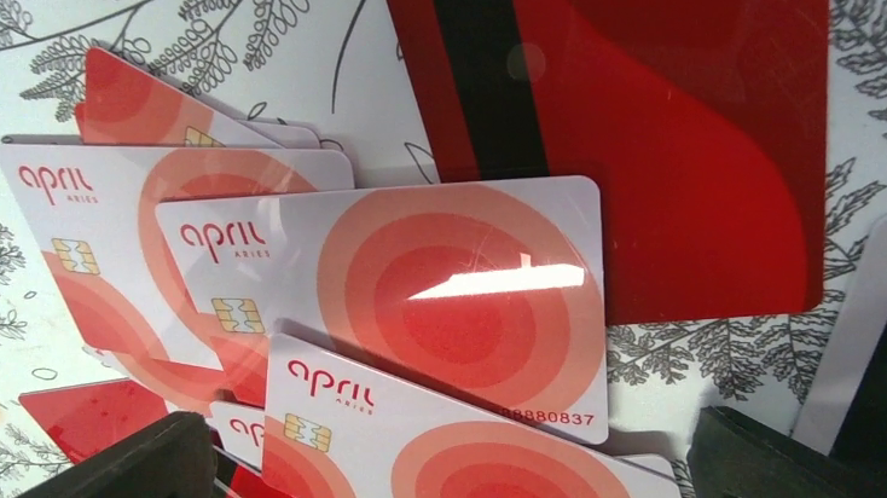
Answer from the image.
- Along the hand's own axes, what displacement gets it to the red-dot card near [438, 279] in inches?
- left 0.1 inches, then up 1.1 inches, then forward 0.4 inches
